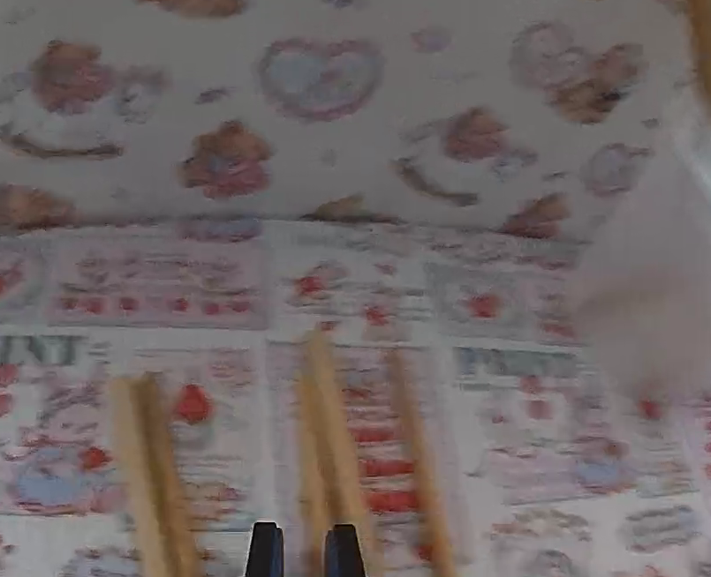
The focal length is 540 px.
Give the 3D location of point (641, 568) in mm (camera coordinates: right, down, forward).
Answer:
(103, 90, 151)

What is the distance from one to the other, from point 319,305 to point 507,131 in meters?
0.092

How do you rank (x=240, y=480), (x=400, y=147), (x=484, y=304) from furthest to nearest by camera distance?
(x=484, y=304)
(x=400, y=147)
(x=240, y=480)

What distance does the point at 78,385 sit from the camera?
0.141 meters

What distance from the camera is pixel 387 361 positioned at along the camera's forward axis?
0.175 metres

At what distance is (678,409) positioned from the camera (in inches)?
8.02

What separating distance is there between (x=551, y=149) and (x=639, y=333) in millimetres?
75

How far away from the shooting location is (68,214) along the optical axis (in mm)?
171

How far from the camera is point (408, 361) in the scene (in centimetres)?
17.7

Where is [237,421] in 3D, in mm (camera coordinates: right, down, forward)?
(-33, 37, 147)

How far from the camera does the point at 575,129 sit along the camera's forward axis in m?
0.186

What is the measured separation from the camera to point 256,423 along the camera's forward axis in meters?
0.149

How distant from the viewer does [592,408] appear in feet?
0.617

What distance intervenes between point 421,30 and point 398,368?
0.106m

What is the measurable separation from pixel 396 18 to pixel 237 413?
0.403ft

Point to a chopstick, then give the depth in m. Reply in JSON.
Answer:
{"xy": [331, 428], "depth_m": 0.150}

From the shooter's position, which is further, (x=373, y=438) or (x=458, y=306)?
(x=458, y=306)

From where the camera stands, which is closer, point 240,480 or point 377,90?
point 240,480
